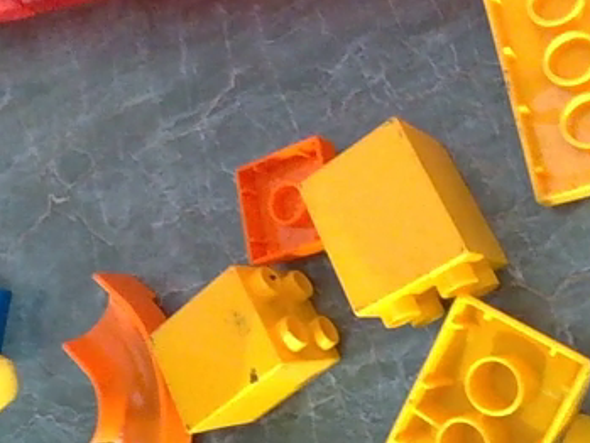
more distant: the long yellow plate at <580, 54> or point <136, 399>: point <136, 399>
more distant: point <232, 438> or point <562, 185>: point <232, 438>
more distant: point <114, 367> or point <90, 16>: point <90, 16>
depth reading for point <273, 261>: 19.9cm
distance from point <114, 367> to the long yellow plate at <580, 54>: 17.4cm
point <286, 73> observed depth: 21.9cm
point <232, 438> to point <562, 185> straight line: 12.8cm
